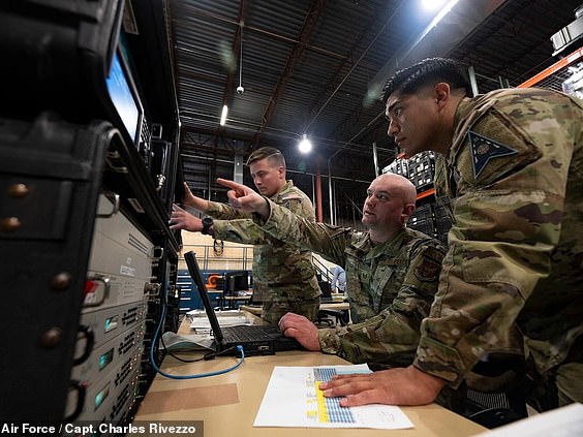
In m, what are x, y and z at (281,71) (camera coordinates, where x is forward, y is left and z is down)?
(4.77, 0.17, -2.51)

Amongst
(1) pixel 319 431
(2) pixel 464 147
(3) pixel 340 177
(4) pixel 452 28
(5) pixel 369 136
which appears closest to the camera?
(1) pixel 319 431

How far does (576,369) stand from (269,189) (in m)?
1.55

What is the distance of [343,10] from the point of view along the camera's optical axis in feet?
12.2

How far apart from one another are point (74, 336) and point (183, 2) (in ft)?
14.9

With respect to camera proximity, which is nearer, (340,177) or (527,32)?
(527,32)

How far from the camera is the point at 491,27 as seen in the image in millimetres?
4049

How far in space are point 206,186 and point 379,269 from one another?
324 inches

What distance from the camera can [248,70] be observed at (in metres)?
4.72

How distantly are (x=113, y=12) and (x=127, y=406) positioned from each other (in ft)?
2.23

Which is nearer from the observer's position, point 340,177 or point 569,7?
point 569,7

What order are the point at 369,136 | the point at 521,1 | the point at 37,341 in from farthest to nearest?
1. the point at 369,136
2. the point at 521,1
3. the point at 37,341

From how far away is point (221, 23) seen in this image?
387 centimetres

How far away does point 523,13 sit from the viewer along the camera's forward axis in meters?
3.90

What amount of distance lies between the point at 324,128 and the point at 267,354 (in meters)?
6.23

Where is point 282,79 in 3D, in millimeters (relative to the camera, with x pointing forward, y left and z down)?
(4918, 153, -2463)

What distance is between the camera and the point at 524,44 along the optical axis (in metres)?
4.32

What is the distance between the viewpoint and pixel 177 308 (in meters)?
1.40

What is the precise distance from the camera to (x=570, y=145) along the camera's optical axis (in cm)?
57

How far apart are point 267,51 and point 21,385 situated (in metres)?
4.96

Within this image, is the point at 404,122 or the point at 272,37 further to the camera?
the point at 272,37

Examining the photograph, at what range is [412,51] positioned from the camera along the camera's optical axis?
10.6ft

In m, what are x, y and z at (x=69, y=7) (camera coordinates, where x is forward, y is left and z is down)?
(0.25, 0.20, -0.19)
